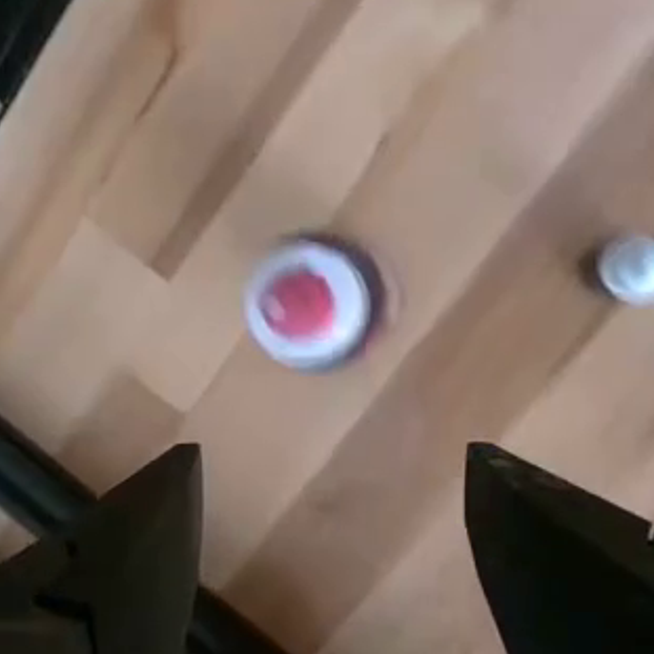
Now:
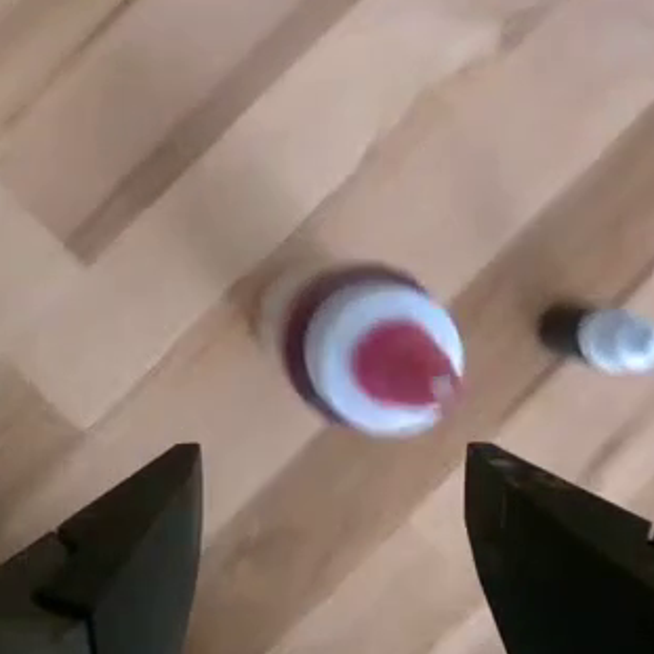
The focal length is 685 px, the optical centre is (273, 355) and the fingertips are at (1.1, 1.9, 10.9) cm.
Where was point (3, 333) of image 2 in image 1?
[116, 344]
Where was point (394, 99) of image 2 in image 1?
[398, 89]
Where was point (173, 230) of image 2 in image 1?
[231, 238]
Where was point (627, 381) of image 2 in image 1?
out of view
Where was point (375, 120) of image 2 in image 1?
[385, 111]
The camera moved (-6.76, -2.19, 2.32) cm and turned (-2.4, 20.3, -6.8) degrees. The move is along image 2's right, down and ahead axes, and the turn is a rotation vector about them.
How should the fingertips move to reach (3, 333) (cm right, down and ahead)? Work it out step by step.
Same point in image 1: (116, 344)
Lens distortion: small
Without the rotation = (116, 344) rotated by (2.4, -20.3, 6.8) degrees = (-171, 273)
Disparity in x = -171 - 3 = -174 px
Pixels from centre = -171 - 273 = -444 px
Depth = (focal length × move right - pixels from centre × move ahead) / disparity = (685 × (-6.76) - (-444) × 2.32) / (-174) = (-4630.6 - (-1030.08)) / (-174) = -3600.52 / (-174) = 20.7 cm
Right of the camera = (x - centre x) × depth / focal length = (3 - 273) × 20.7 / 685 = -8.2 cm
Down from the camera = (y - centre y) × depth / focal length = (333 - 355) × 20.7 / 685 = -0.7 cm
Offset = (right, down, depth) - fingertips = (-8.2, -0.7, 20.7) - (1.1, 1.9, 10.9) = (-9.3, -2.6, 9.8) cm
Is that point where the fingertips would close? no
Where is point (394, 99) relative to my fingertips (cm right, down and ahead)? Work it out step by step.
Same point in image 1: (398, 89)
Lens distortion: small
Without the rotation = (398, 89) rotated by (2.4, -20.3, 6.8) degrees = (186, 60)
Disparity in x = 186 - 394 = -208 px
Pixels from centre = 186 - 273 = -87 px
Depth = (focal length × move right - pixels from centre × move ahead) / disparity = (685 × (-6.76) - (-87) × 2.32) / (-208) = (-4630.6 - (-201.84)) / (-208) = -4428.76 / (-208) = 21.3 cm
Right of the camera = (x - centre x) × depth / focal length = (394 - 273) × 21.3 / 685 = 3.8 cm
Down from the camera = (y - centre y) × depth / focal length = (99 - 355) × 21.3 / 685 = -8.0 cm
Offset = (right, down, depth) - fingertips = (3.8, -8.0, 21.3) - (1.1, 1.9, 10.9) = (2.7, -9.9, 10.4) cm
Is that point where the fingertips would close? no
